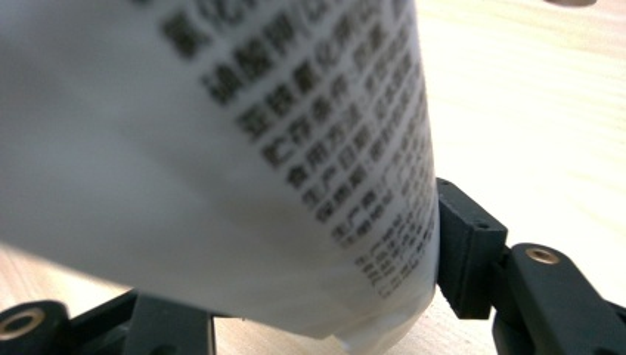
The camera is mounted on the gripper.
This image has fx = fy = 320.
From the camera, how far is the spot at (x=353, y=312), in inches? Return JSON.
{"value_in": 2.9}
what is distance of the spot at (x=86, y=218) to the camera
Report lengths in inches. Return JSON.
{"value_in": 1.4}
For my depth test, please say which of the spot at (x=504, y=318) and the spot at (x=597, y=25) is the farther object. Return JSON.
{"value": "spot at (x=597, y=25)"}
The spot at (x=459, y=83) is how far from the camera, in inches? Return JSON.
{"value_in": 9.5}
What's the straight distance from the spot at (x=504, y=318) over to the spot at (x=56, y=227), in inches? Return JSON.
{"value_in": 3.4}
